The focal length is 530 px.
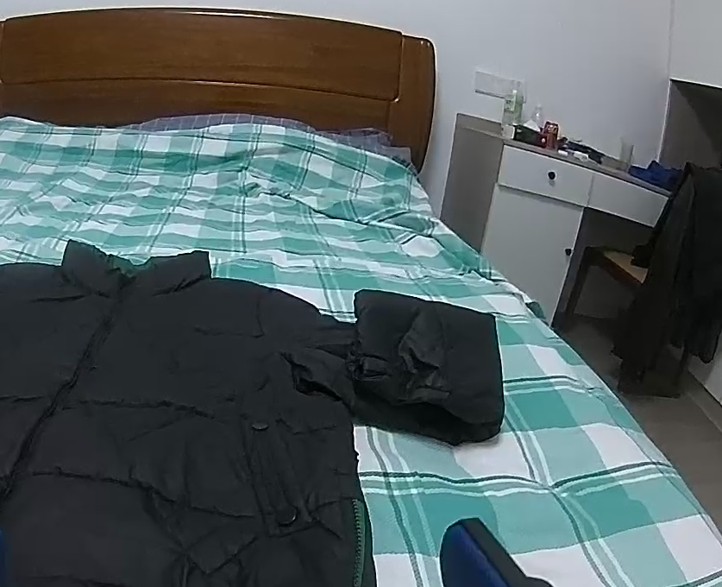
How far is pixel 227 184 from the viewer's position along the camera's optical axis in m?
1.48

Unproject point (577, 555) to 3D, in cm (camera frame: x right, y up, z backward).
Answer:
(19.9, -20.9, -39.2)

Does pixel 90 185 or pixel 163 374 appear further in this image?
pixel 90 185

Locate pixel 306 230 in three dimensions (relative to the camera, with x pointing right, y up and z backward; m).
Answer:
(-0.115, 0.138, -1.156)

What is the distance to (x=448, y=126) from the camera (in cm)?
219.4

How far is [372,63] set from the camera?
1965 mm

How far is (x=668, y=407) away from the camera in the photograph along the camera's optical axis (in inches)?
74.83

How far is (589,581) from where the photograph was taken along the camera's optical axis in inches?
14.35

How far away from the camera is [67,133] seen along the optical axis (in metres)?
1.50

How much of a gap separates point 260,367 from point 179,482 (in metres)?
0.19

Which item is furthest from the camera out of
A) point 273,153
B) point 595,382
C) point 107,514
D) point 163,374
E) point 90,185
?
point 273,153

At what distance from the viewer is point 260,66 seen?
1.86 meters

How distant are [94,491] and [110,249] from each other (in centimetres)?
62.4

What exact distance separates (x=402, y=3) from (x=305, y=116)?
65.4cm

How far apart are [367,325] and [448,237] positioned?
27.08 inches

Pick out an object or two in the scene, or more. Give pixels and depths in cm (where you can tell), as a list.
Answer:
- wooden headboard (204,57): 180.5 cm
- green-and-white checked bed (530,544): 39.7 cm
- dark coat (706,265)
- white desk (574,181): 191.1 cm
- black puffer jacket (110,446): 34.0 cm

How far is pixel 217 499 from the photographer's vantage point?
326 mm

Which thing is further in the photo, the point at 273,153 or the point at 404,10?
the point at 404,10
